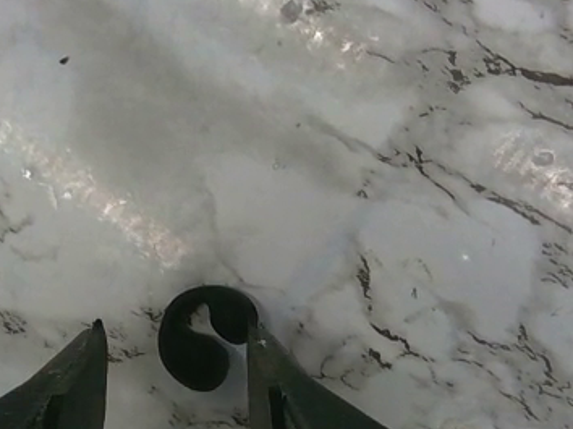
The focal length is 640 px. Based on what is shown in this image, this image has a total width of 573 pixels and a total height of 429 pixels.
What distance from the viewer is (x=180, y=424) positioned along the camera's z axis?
6.67 inches

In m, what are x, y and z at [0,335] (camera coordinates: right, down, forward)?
(-0.083, 0.035, 0.173)

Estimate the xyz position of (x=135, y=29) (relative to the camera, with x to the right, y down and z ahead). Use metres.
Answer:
(-0.038, -0.046, 0.157)

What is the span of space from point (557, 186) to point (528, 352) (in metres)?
0.04

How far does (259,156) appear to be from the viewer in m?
0.16

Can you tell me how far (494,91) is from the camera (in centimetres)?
14.9

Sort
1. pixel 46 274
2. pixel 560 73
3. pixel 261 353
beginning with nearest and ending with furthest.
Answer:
pixel 261 353
pixel 560 73
pixel 46 274

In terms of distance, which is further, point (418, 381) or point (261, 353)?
point (418, 381)

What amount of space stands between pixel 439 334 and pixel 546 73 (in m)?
0.06

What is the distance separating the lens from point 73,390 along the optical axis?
103 mm

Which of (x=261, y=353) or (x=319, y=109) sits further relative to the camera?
(x=319, y=109)

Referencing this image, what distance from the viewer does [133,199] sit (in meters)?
0.16

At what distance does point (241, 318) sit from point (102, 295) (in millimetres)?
40

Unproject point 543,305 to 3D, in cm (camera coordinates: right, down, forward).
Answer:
(5.9, 2.1, 15.4)

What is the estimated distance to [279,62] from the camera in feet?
0.51

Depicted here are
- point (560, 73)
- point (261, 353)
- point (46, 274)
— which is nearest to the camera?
point (261, 353)

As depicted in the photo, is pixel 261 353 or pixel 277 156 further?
pixel 277 156

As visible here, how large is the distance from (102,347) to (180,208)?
1.63 inches

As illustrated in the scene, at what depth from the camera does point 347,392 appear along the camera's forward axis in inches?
6.39

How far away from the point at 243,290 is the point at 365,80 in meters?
0.06

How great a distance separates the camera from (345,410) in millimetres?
96

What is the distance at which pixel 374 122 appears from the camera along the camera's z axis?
15.3 centimetres

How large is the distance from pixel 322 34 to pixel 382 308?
6.6cm
